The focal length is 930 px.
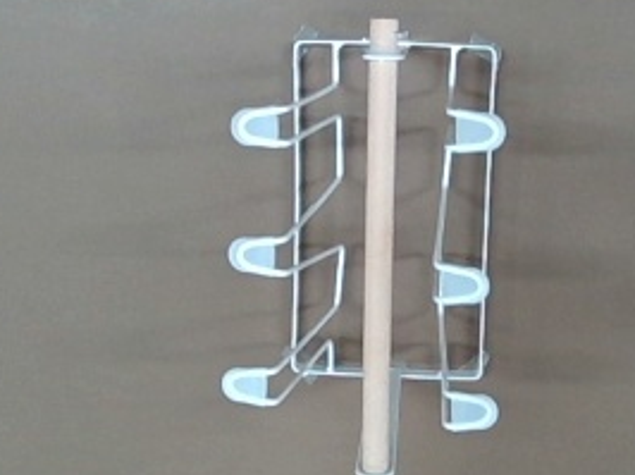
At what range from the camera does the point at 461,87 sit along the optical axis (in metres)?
0.604

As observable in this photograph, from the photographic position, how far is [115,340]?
0.677m

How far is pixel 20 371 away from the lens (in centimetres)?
69.1

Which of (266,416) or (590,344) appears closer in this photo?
(590,344)

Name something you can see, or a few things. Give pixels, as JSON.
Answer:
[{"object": "cup holder", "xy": [366, 242]}]

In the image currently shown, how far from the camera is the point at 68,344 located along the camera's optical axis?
2.238ft

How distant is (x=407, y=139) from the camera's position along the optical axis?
0.617 metres

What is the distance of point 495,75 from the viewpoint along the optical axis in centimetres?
59.7

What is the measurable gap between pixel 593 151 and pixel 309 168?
191 millimetres

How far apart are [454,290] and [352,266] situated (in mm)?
174

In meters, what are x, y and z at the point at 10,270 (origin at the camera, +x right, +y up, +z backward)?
(-0.216, -0.023, -0.675)

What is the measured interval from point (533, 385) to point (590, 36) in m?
0.244

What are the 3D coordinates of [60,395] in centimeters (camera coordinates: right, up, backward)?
(-18.4, -11.4, -69.2)

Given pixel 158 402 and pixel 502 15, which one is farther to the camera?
pixel 158 402

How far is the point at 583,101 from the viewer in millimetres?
599

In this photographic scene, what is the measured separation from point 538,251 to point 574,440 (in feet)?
0.462

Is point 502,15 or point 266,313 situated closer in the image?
point 502,15

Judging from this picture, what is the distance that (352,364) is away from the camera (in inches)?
25.85
